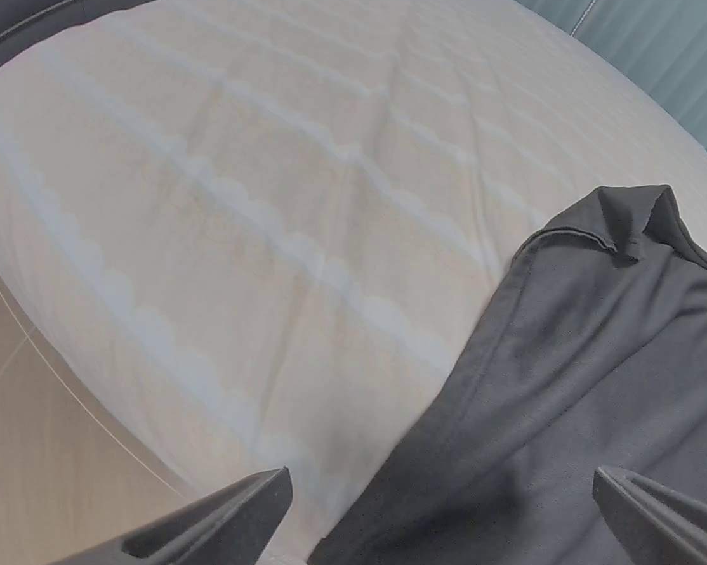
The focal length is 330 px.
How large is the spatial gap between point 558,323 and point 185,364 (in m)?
0.191

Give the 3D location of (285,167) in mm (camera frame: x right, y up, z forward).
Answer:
(-42, 68, 197)

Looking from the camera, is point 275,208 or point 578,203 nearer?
point 275,208

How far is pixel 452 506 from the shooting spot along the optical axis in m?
0.109

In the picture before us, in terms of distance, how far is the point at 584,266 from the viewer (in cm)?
19.4

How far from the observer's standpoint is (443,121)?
0.257 meters

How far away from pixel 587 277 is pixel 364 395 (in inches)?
6.75

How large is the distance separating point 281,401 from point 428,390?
64 millimetres

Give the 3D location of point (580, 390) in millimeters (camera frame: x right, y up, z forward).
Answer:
(120, -58, 142)

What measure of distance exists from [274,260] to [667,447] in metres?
0.258

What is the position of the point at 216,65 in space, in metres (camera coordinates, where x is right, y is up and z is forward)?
(-0.120, 0.177, 0.249)

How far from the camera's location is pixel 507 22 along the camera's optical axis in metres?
0.584

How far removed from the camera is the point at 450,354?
152mm

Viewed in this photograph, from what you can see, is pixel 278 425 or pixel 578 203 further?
pixel 578 203

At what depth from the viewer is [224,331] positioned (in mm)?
142

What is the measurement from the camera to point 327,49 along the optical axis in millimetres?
294

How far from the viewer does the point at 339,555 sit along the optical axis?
0.327ft

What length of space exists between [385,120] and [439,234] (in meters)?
0.111

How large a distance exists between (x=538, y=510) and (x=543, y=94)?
468mm

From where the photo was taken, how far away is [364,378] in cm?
13.9

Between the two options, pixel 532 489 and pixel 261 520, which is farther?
pixel 532 489

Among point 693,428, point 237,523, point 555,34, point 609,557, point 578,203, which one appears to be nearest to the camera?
point 237,523

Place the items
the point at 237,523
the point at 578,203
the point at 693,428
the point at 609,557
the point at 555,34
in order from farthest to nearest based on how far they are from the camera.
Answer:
the point at 555,34
the point at 578,203
the point at 693,428
the point at 609,557
the point at 237,523
